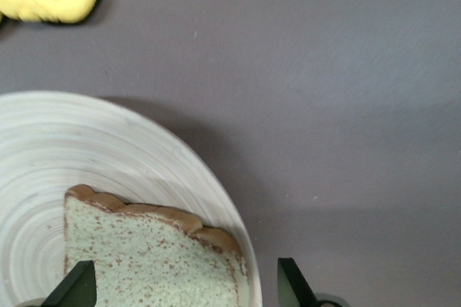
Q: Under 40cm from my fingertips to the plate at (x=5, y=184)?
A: yep
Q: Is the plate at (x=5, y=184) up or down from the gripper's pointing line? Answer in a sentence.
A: In the end effector's frame, the vertical direction toward the plate at (x=5, y=184) is up.
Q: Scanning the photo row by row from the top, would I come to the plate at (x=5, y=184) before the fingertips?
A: Yep.
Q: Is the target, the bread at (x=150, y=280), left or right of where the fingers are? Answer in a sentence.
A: The bread at (x=150, y=280) is positioned to the gripper's left.
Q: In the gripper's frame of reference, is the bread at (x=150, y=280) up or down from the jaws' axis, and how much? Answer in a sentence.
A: In the gripper's own frame, the vertical correction needed to align with the bread at (x=150, y=280) is 33mm down.
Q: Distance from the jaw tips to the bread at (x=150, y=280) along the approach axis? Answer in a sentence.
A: Along the tool axis, the bread at (x=150, y=280) sits beyond the tool tip by 45mm.
